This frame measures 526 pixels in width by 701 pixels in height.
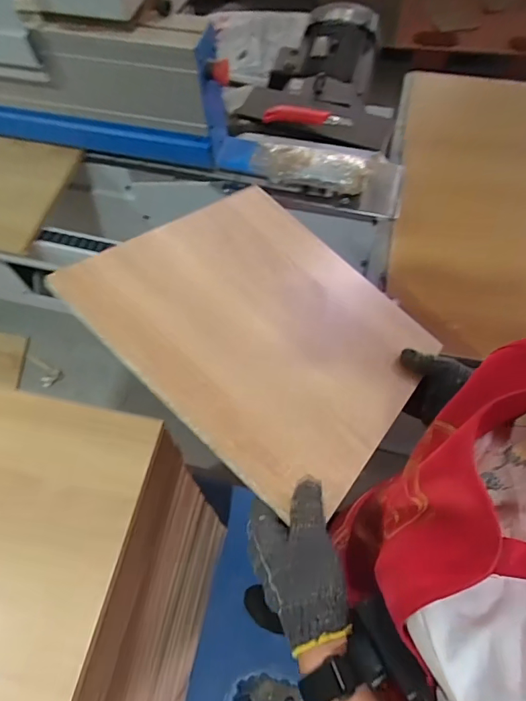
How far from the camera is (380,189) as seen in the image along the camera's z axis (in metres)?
0.83

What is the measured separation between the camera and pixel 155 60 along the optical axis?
2.294 ft

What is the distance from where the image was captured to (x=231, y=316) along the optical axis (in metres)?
0.54

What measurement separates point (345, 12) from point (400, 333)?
956mm

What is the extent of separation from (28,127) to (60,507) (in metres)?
0.81

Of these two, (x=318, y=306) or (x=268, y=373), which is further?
(x=318, y=306)

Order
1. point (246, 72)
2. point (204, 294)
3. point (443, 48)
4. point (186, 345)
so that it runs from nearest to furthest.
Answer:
point (186, 345) → point (204, 294) → point (246, 72) → point (443, 48)

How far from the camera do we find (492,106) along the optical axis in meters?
1.10

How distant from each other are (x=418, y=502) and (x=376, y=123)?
2.696 feet

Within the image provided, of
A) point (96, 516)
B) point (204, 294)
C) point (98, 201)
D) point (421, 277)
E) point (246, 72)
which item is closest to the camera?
point (96, 516)

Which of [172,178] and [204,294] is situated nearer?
[204,294]

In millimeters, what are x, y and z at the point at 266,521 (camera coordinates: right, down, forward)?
(3, 156, 413)

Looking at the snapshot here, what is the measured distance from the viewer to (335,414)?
1.692 ft

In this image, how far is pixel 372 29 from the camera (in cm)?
111.9

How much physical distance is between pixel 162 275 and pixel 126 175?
533 mm

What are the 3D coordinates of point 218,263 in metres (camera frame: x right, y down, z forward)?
(-0.057, -0.111, 0.579)

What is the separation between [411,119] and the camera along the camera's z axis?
3.268ft

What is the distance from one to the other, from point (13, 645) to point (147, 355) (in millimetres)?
275

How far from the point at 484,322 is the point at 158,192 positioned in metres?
0.70

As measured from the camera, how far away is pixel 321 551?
389 millimetres

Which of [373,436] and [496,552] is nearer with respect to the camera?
[496,552]

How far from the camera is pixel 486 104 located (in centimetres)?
110.1

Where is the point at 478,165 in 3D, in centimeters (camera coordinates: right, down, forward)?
(49.6, -42.5, 104.1)
